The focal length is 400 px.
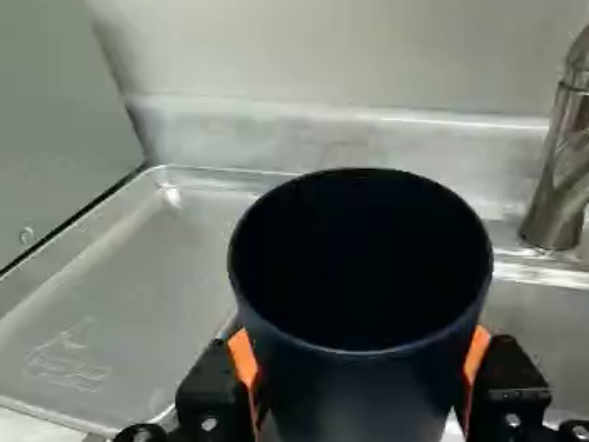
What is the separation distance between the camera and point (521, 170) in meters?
0.41

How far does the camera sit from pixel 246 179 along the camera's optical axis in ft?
1.72

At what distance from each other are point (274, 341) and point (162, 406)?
0.23m

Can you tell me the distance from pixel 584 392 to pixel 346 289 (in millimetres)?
374

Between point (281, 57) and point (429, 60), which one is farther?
point (281, 57)

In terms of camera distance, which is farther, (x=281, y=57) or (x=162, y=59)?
(x=162, y=59)

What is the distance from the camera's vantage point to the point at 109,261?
1.495 feet

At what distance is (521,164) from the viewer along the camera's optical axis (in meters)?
0.41

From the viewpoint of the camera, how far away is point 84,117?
46.2 cm

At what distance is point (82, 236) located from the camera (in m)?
0.46

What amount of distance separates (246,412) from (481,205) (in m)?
0.40

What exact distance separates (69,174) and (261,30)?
25.3 cm

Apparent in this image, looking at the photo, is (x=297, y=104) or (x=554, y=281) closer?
(x=554, y=281)

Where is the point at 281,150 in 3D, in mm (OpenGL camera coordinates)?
(-15, 86, -513)

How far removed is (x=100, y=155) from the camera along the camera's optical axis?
19.12 inches

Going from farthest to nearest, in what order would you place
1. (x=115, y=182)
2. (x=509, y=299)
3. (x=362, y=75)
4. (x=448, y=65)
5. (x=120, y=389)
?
(x=115, y=182), (x=362, y=75), (x=448, y=65), (x=509, y=299), (x=120, y=389)

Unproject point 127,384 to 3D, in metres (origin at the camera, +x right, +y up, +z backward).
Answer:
(-0.123, -0.123, -0.311)

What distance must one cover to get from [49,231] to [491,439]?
0.45 metres

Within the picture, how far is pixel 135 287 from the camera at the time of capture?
40.9 cm

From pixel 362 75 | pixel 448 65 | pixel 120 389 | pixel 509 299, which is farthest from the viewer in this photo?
pixel 362 75

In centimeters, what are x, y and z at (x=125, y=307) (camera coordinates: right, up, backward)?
(-15.2, -8.1, -38.7)

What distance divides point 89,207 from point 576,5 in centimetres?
53.6

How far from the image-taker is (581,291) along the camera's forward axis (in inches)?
12.71
